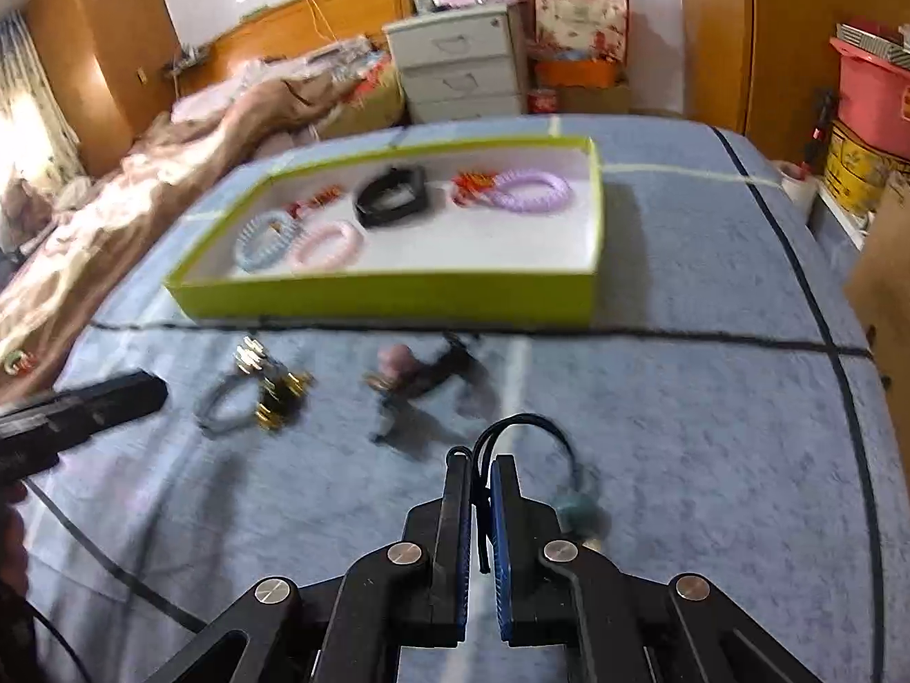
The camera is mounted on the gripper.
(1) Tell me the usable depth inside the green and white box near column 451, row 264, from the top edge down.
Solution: 31 mm
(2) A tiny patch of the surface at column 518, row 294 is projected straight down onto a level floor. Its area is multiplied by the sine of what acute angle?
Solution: 0°
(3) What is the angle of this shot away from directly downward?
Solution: 43°
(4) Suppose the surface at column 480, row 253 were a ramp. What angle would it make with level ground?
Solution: 1°
